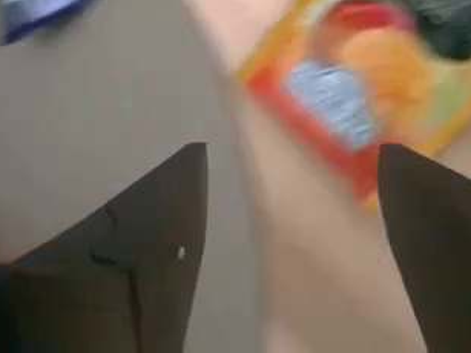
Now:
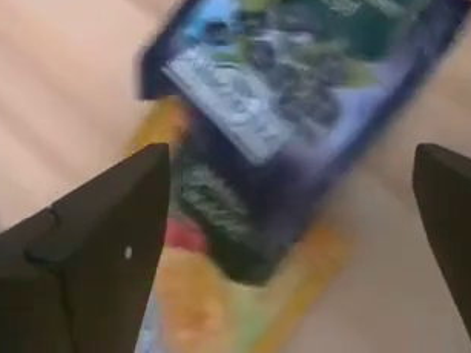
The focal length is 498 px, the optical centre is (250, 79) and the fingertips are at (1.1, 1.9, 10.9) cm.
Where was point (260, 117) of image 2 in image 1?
out of view
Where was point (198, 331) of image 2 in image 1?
[400, 100]
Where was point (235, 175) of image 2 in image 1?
out of view
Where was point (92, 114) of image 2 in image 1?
out of view
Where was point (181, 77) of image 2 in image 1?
out of view
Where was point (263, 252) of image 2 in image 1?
out of view
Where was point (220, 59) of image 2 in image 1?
out of view
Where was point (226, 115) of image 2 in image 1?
out of view
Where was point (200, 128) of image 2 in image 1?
out of view
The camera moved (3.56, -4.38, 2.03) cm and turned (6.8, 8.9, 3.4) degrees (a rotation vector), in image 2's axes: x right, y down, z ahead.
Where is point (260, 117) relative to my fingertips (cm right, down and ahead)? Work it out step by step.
In image 1: out of view, so can't triangulate
Estimated depth ~ 12.0 cm
Right of the camera = (x - centre x) * depth / focal length = (260 - 250) * 12.0 / 498 = 0.2 cm
Down from the camera = (y - centre y) * depth / focal length = (117 - 79) * 12.0 / 498 = 0.9 cm
Offset = (right, down, depth) - fingertips = (0.2, 0.9, 12.0) - (1.1, 1.9, 10.9) = (-0.9, -1.0, 1.1) cm
Would closing now pinch that exact spot? maybe
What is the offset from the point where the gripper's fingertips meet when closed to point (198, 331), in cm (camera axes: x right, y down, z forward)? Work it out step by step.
In image 1: (400, 100)
Lens distortion: small
Without the rotation = (400, 100) rotated by (-6.8, -8.9, -3.4) degrees = (323, 152)
Shift in y = 152 - 331 = -179 px
Pixels from centre = 152 - 79 = 73 px
Depth = (focal length * move down - pixels from centre * move ahead) / shift = (498 * (-4.38) - 73 * 2.03) / (-179) = (-2181.24 - 148.19) / (-179) = -2329.43 / (-179) = 13.0 cm
Right of the camera = (x - centre x) * depth / focal length = (198 - 250) * 13.0 / 498 = -1.4 cm
Down from the camera = (y - centre y) * depth / focal length = (331 - 79) * 13.0 / 498 = 6.6 cm
Offset = (right, down, depth) - fingertips = (-1.4, 6.6, 13.0) - (1.1, 1.9, 10.9) = (-2.5, 4.7, 2.1) cm
Would closing now pinch that exact spot? no
